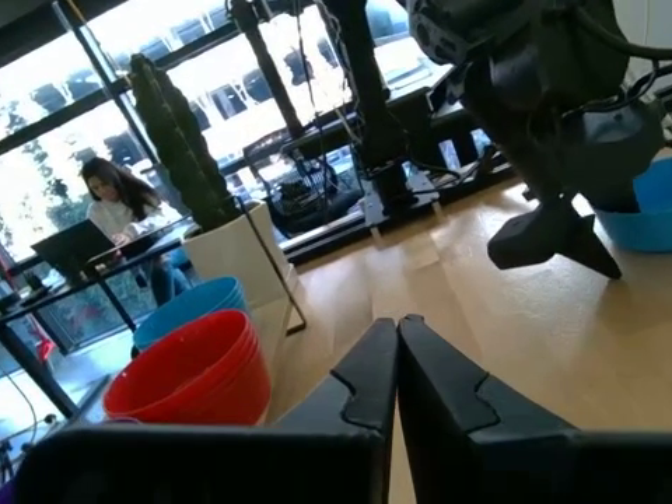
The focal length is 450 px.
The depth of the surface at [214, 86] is 330 centimeters.
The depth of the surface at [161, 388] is 39 centimeters.
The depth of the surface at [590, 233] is 36 centimeters.
